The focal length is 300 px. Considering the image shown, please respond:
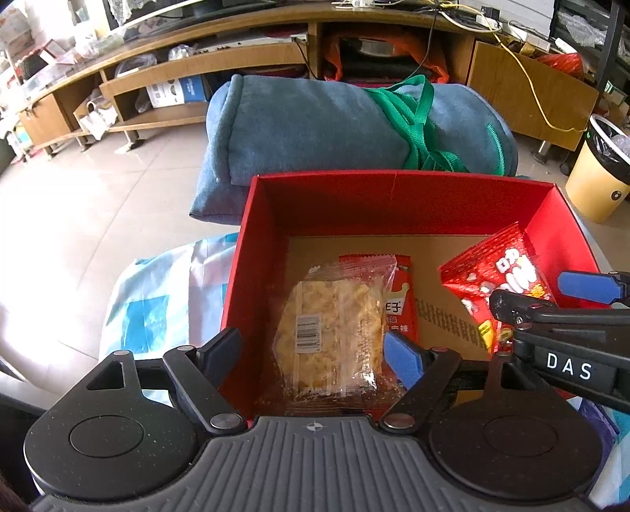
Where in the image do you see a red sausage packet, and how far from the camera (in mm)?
[402, 303], 218 mm

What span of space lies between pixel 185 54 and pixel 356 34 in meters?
0.46

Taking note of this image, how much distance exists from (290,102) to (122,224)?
66.7 centimetres

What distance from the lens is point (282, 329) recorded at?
0.635 feet

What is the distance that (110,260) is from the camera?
618 millimetres

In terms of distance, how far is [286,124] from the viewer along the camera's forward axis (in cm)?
24.2

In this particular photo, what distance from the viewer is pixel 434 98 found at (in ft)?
1.05

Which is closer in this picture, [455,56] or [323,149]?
[323,149]

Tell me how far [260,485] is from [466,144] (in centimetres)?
34.8

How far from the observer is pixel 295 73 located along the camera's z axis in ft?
2.51

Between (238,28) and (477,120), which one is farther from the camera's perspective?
(238,28)

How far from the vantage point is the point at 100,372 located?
0.07m

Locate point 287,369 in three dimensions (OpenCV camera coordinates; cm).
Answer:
(-1.7, 7.1, 17.6)

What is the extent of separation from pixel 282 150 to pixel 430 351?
0.20 metres

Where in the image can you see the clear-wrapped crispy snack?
(335, 339)

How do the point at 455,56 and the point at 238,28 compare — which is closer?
the point at 238,28

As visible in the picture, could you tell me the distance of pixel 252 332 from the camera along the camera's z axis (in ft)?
0.62

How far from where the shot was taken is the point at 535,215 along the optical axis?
0.782ft

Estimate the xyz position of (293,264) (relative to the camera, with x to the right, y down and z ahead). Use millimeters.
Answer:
(-19, 7, 259)
